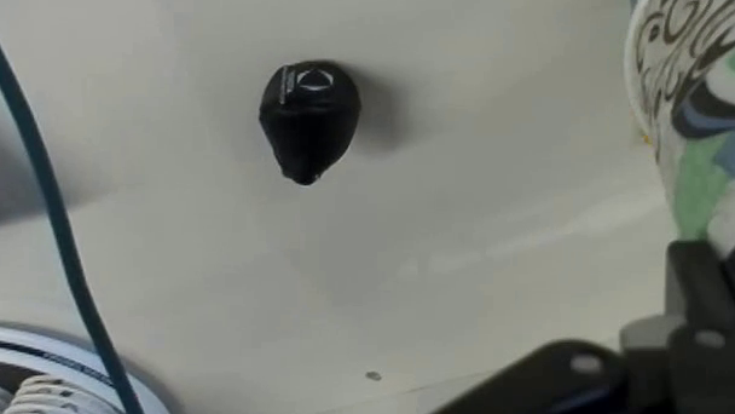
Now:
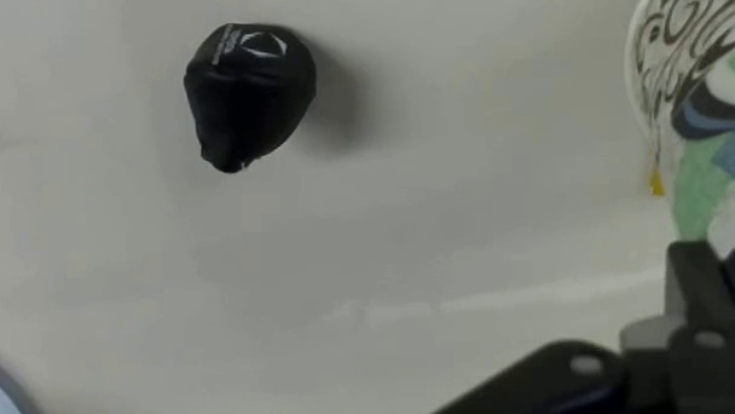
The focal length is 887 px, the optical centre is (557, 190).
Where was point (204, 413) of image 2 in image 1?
[312, 376]
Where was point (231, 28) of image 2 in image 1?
[287, 70]
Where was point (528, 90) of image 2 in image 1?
[530, 77]
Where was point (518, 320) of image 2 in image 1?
[555, 259]
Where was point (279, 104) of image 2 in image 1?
[336, 124]
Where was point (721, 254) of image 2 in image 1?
on the gripper
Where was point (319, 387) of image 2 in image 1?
[403, 340]
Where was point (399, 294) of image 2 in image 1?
[455, 254]
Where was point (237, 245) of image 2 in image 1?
[317, 236]
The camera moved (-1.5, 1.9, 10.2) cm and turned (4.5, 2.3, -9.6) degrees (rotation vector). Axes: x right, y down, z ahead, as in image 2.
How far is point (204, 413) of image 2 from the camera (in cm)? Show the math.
Same point in image 1: (312, 376)
Lens distortion: small
Without the rotation = (312, 376) rotated by (-4.5, -2.3, 9.6) degrees = (234, 404)
Parallax in x = 234 − 204 = 30 px
Pixels from centre = 234 − 557 = -323 px
Depth = (focal length × move right − pixels from centre × move ahead) ÷ parallax = (887 × (-1.5) − (-323) × 10.2) ÷ 30 = (-1330.5 − (-3294.6)) ÷ 30 = 1964.1 ÷ 30 = 65.5 cm
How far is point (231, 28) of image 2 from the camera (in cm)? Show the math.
Same point in image 1: (287, 70)
Lens distortion: small
Without the rotation = (287, 70) rotated by (-4.5, -2.3, 9.6) degrees = (269, 93)
Parallax in y = 93 − 28 = 65 px
Pixels from centre = 93 − 190 = -97 px
Depth = (focal length × move down − pixels from centre × move ahead) ÷ parallax = (887 × 1.9 − (-97) × 10.2) ÷ 65 = (1685.3 − (-989.4)) ÷ 65 = 2674.7 ÷ 65 = 41.1 cm
